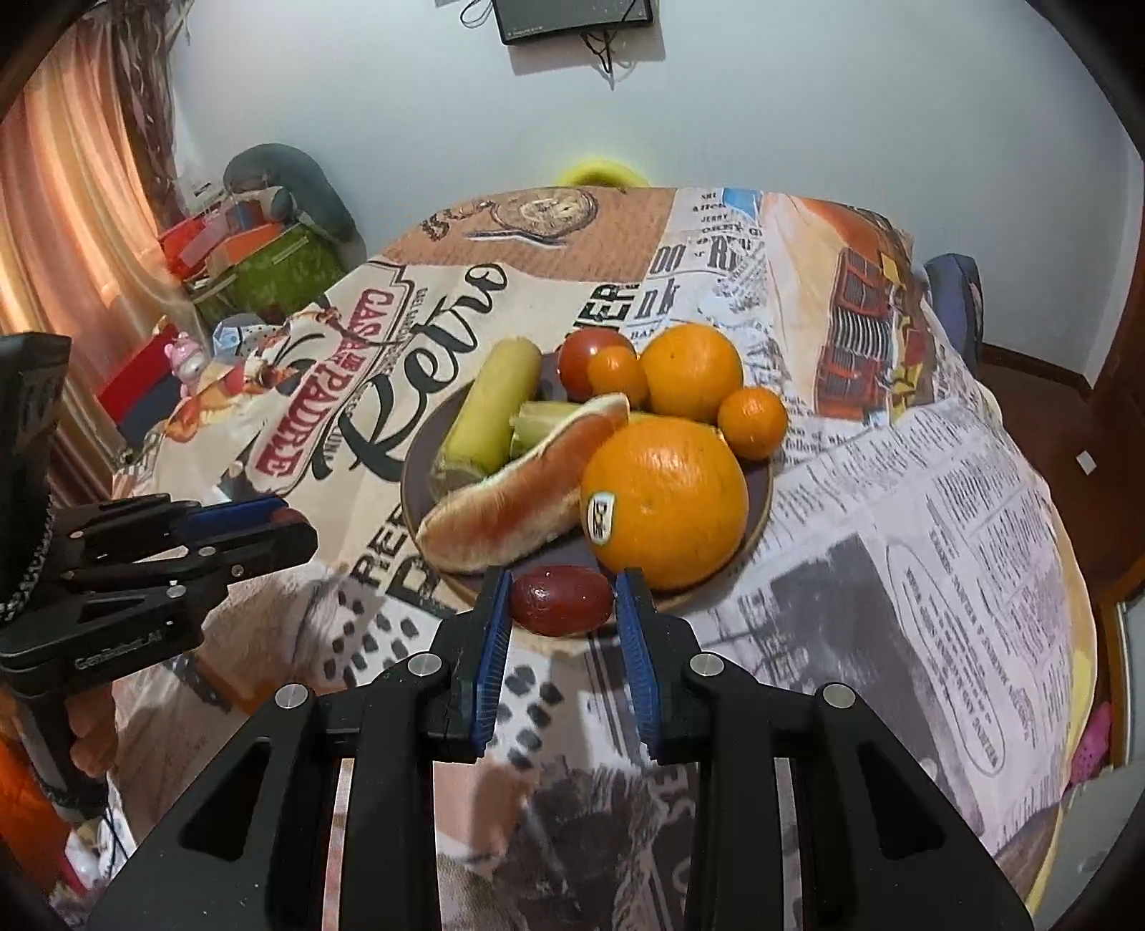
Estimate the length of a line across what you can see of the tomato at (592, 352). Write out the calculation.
True size ≈ 4.5 cm
Opposite edges: (562, 384), (614, 330)
Apparent size = √((614 - 562)² + (384 - 330)²) = 75 px
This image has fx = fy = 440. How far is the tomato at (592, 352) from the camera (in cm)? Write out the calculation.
Distance = focal length · true size / apparent size = 440 · 4.5 / 75 = 26.4 cm
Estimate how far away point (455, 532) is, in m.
0.17
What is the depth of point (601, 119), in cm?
91.6
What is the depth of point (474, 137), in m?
1.02
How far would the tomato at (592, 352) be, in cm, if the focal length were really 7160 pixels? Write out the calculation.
Distance = focal length · true size / apparent size = 7160 · 4.5 / 75 = 429.6 cm
